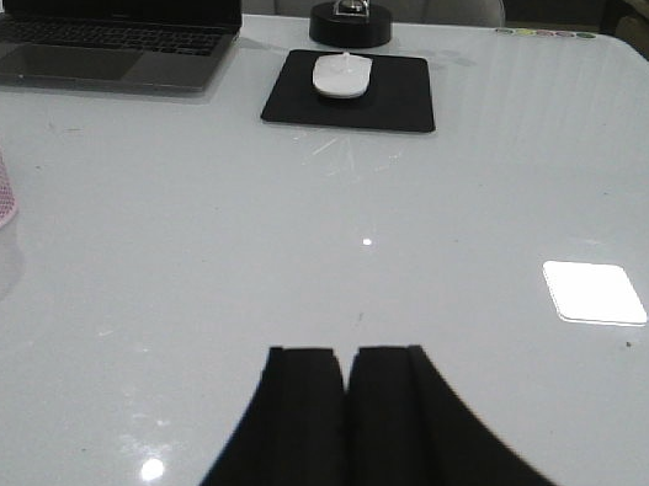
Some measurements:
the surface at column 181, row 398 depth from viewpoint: 12 in
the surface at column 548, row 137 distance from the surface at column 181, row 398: 16 in
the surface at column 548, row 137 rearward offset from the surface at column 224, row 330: 9 in
